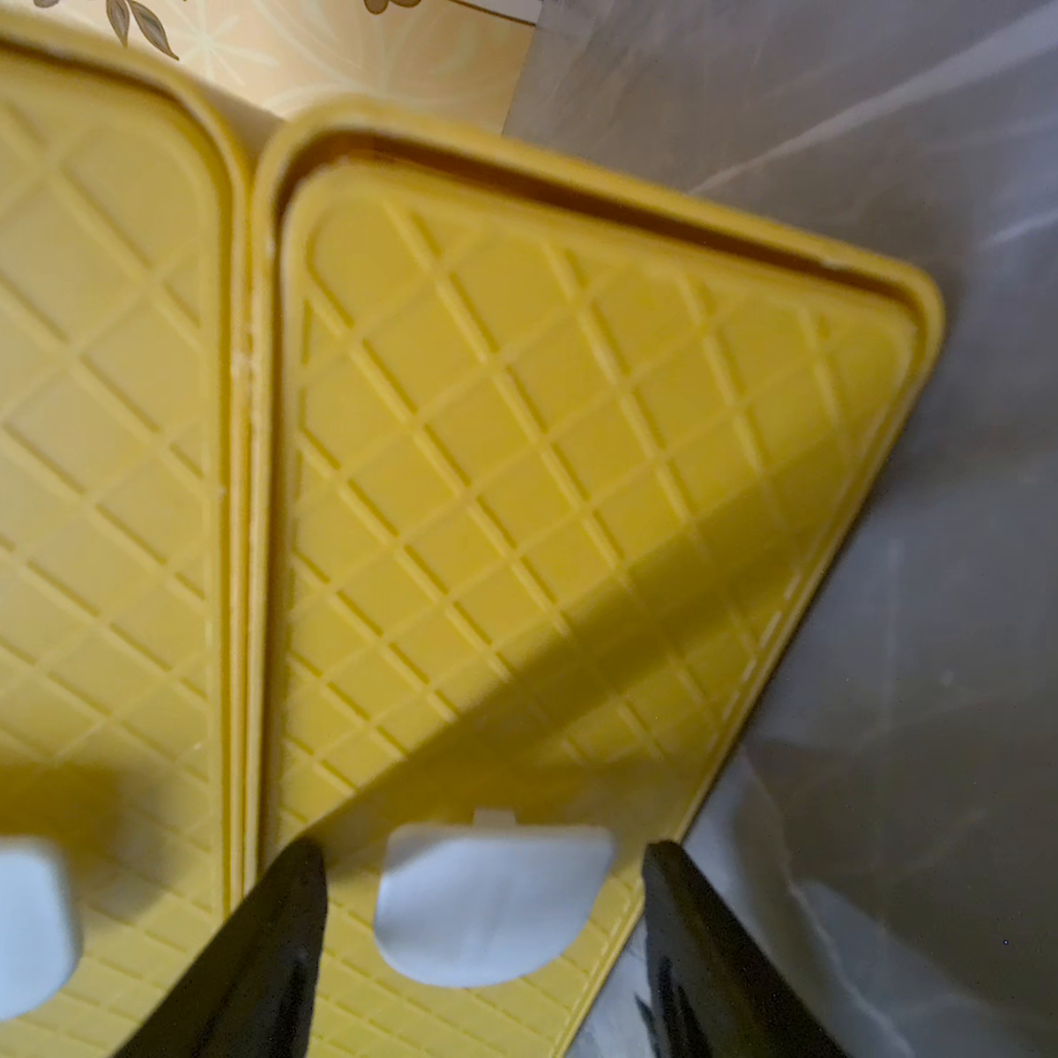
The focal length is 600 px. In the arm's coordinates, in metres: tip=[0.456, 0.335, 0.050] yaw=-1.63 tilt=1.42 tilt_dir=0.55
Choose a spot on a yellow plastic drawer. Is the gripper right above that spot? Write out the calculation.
Yellow plastic drawer: pixel (597, 383)
Spot straight below the gripper: (475, 871)
Gap right in the picture: about 0.061 m
Gap up in the picture: about 0.043 m
Picture right, in the arm's axes = (cos(yaw), sin(yaw)) = (cos(-1.63), sin(-1.63)) = (-0.059, -0.998)
Picture up, in the arm's axes = (-sin(yaw), cos(yaw)) = (0.998, -0.059)
Move = gap right * picture right + gap up * picture up = 0.061 * (-0.059, -0.998) + 0.043 * (0.998, -0.059) = (0.039, -0.063) m
New position = tip + move = (0.456, 0.335) + (0.039, -0.063) = (0.495, 0.272) m
Length of the move = sqrt(0.039^2 + (-0.063)^2) = 0.074 m
Lined up (within 0.02 m)? 0.074 >= 0.02, so no
